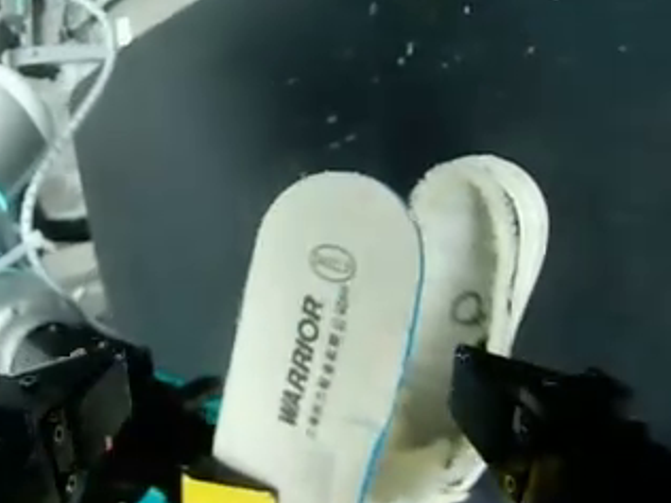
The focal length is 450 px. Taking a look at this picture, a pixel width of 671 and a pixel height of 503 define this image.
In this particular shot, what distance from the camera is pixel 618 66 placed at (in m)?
0.18

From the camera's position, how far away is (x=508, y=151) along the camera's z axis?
23.8 cm

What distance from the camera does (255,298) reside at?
0.16 meters

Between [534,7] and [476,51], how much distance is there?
0.04m

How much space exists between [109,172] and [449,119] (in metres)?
0.46

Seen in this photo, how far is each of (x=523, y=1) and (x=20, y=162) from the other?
13.51 inches

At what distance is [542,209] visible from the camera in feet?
0.77

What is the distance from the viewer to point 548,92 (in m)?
0.21

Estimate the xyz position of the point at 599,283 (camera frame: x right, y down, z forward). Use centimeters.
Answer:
(15.3, 2.2, 22.7)

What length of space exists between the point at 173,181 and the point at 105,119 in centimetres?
17.0

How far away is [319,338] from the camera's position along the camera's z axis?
0.492 feet

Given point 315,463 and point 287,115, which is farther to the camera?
point 287,115

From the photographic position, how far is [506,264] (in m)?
0.21

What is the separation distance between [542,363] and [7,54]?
132.6 cm

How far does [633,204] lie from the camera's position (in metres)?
0.20

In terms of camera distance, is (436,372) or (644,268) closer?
(644,268)

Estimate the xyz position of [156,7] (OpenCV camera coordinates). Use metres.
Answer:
(-0.702, -0.964, 1.489)

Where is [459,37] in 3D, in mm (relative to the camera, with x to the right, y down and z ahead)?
(75, -121, 232)

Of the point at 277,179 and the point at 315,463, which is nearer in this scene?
the point at 315,463

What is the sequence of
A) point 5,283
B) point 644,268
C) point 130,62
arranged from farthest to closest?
point 130,62 > point 5,283 > point 644,268

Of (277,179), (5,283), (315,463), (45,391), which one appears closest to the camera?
(45,391)

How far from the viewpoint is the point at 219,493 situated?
0.528 ft

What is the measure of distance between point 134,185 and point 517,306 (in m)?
0.44
